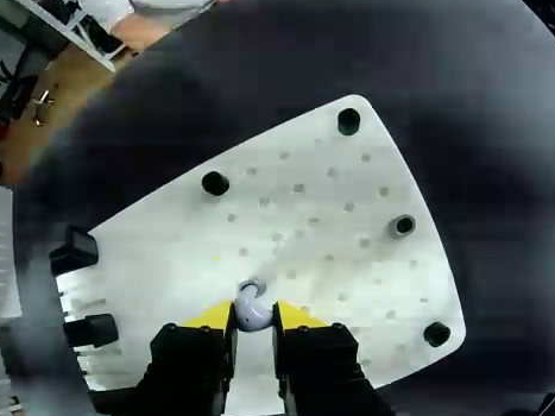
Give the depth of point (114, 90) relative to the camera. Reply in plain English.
The camera is 200 millimeters from point (114, 90).
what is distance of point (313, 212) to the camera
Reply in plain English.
Looks like 128 millimeters.
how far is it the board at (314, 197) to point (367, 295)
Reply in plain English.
Close to 57 millimeters.
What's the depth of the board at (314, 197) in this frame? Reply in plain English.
129 millimeters or so.
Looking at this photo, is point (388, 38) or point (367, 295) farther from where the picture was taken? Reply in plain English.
Probably point (388, 38).
